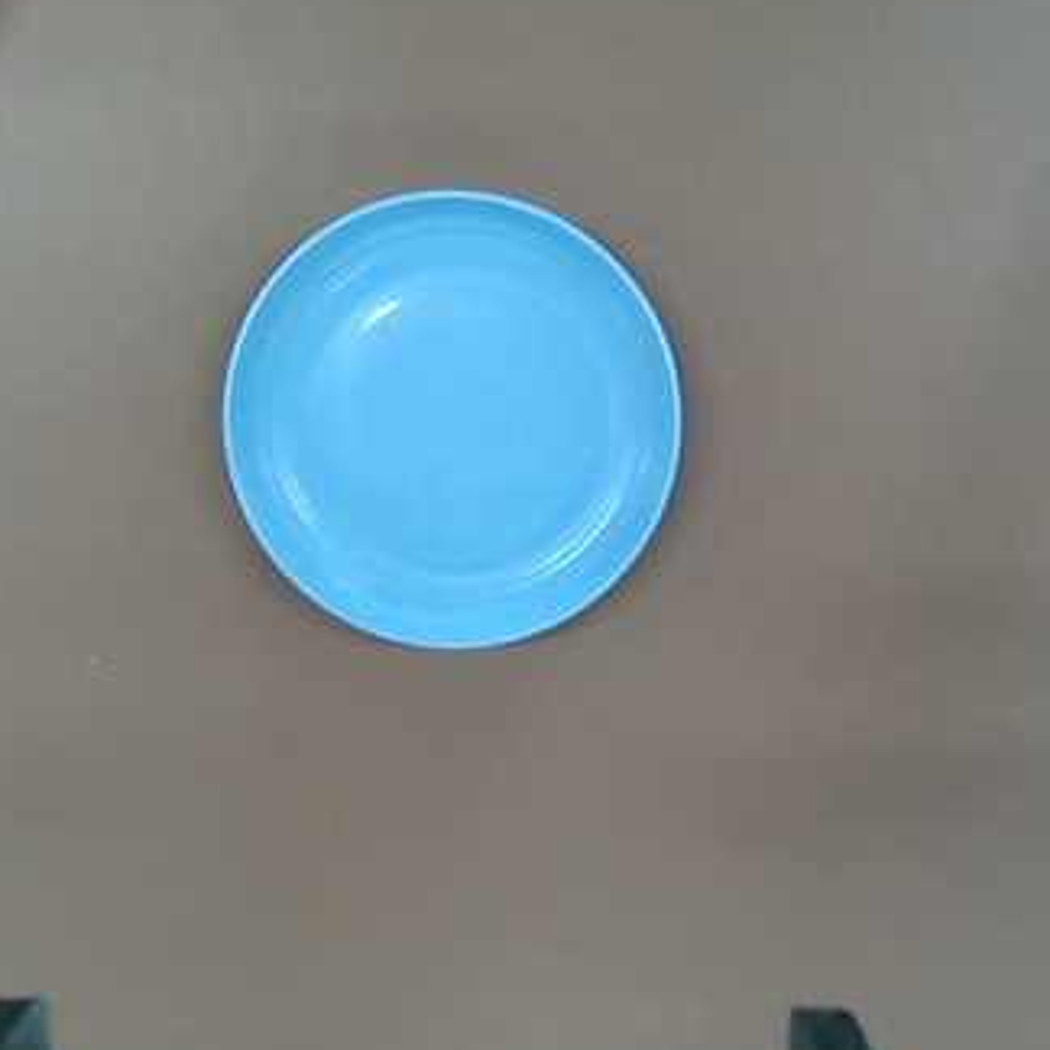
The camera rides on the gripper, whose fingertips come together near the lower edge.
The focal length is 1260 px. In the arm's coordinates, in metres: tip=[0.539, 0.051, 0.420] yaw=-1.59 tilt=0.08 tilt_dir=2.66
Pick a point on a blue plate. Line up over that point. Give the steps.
Blue plate: at (452, 390)
Where the gripper would land: (514, 541)
Error right in the image: about -0.027 m
Error up in the image: about 0.068 m
Image right, in the arm's axes = (cos(yaw), sin(yaw)) = (cos(-1.59), sin(-1.59)) = (-0.019, -1.000)
Image up, in the arm's axes = (-sin(yaw), cos(yaw)) = (1.000, -0.019)
Move = error right * image right + error up * image up = -0.027 * (-0.019, -1.000) + 0.068 * (1.000, -0.019) = (0.069, 0.026) m
New position = tip + move = (0.539, 0.051) + (0.069, 0.026) = (0.608, 0.077) m
Distance to move = sqrt(0.069^2 + 0.026^2) = 0.074 m
Lined up before moving (within 0.02 m)? 0.074 >= 0.02, so no
